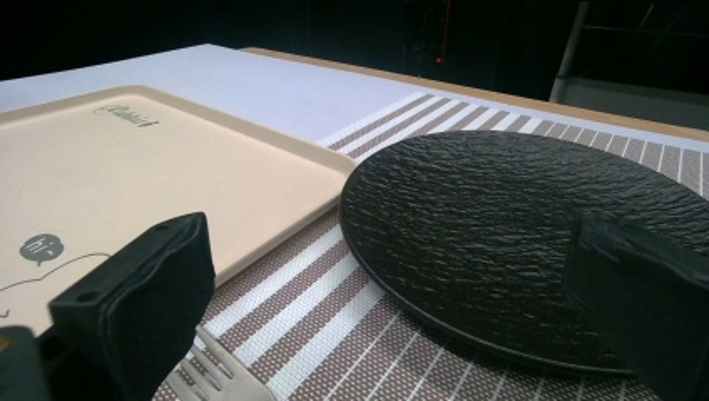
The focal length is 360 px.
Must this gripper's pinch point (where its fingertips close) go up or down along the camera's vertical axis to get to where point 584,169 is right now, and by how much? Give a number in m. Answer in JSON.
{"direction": "up", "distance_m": 0.028}

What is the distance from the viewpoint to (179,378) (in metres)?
0.15

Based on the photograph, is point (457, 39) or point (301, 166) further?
point (457, 39)

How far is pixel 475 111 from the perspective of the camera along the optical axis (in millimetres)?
393

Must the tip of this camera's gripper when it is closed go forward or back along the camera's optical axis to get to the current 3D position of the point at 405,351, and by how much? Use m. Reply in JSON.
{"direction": "forward", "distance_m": 0.043}

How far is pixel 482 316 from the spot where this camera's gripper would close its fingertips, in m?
0.07

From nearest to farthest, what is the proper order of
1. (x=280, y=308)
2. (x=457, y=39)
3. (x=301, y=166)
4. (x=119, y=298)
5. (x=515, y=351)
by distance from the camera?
(x=119, y=298), (x=515, y=351), (x=280, y=308), (x=301, y=166), (x=457, y=39)

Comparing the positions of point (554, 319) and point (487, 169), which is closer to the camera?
point (554, 319)

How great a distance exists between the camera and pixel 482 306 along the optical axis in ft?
0.52

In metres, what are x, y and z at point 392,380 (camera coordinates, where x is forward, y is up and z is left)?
(0.145, -0.072, -0.015)

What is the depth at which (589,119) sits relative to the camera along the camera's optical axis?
1.372 ft

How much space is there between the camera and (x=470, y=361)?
0.15m

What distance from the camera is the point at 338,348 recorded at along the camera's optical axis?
0.16m

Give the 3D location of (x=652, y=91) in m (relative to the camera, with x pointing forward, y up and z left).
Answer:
(1.248, 0.378, -1.035)

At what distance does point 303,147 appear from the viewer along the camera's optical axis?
0.30 meters

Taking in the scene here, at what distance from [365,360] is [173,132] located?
29.6cm

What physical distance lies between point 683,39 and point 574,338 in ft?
5.08

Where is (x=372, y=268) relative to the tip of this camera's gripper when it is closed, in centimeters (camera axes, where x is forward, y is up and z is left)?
(5.4, -2.4, 0.1)

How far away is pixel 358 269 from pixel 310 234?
0.139 feet

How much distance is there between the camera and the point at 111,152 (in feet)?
1.03

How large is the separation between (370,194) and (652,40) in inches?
60.27

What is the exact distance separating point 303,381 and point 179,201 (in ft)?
0.54

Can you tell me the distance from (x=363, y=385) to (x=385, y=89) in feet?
1.26

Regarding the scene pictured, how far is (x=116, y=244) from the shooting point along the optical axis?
0.21m

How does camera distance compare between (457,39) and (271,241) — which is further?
(457,39)

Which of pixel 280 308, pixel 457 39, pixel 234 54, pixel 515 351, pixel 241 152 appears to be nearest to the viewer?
pixel 515 351

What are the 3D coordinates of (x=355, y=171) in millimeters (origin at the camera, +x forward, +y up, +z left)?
(240, 19, -1)
